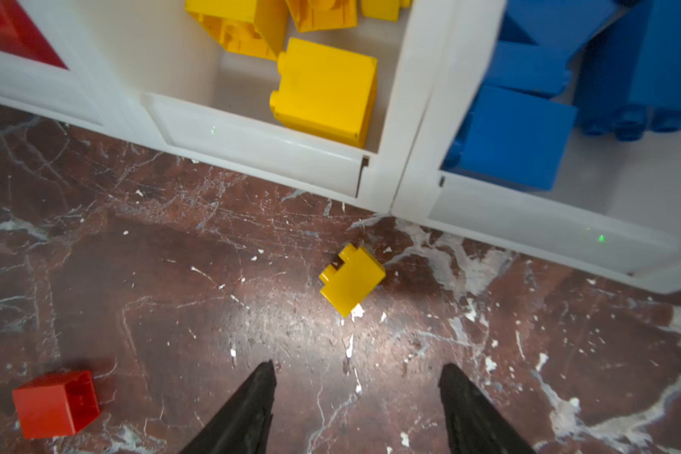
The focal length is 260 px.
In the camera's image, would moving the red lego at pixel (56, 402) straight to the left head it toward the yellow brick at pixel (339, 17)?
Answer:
no
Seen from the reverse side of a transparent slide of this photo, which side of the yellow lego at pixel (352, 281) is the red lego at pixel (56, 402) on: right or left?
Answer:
right
